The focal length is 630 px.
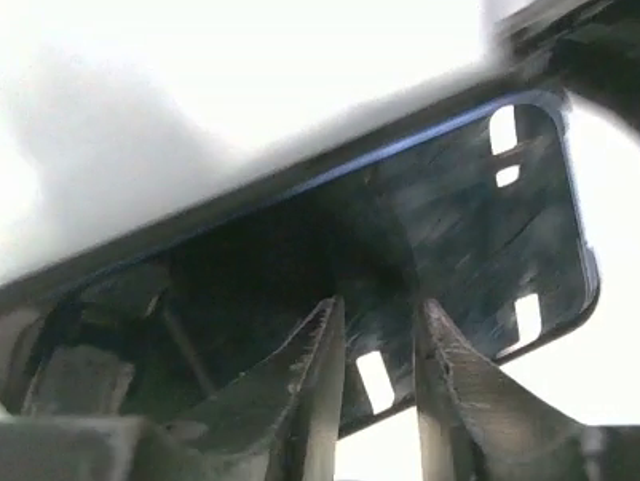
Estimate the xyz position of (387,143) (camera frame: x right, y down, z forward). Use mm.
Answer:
(16, -23, 145)

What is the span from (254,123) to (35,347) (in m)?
0.071

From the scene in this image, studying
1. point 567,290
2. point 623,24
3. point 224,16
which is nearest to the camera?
point 623,24

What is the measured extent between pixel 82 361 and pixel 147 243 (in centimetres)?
3.3

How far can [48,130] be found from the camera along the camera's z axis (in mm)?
140

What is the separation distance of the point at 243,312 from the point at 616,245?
0.109 m

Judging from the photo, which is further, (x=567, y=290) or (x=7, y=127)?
(x=567, y=290)

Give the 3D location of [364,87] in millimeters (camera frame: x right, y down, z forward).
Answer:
(11, -37, 148)

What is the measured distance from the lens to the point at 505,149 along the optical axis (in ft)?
0.494

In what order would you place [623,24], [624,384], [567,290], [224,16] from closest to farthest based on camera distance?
1. [623,24]
2. [224,16]
3. [567,290]
4. [624,384]

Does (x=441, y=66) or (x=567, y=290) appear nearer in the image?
(x=441, y=66)

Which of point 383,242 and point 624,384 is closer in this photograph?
point 383,242

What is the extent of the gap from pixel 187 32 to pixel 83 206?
1.81 inches

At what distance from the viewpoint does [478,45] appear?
14.8cm

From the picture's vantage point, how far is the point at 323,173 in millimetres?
145

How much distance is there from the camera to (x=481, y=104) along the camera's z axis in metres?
0.146

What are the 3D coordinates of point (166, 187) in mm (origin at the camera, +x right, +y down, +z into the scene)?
(-35, -13, 149)

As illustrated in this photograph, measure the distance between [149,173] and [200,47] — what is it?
31 mm

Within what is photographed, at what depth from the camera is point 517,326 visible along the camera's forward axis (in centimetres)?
17.5

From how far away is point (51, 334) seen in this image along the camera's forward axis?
149mm

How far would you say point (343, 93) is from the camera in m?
0.148

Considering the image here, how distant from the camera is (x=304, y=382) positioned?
0.373ft

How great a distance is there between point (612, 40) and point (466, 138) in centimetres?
4.9
